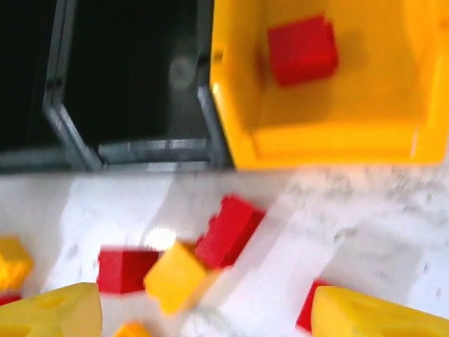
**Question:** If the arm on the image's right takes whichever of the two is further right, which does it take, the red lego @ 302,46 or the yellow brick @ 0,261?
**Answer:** the red lego

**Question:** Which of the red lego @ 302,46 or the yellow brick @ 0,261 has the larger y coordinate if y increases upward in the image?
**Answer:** the red lego

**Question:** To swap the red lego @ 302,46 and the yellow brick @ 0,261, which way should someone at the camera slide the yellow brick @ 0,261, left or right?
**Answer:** right

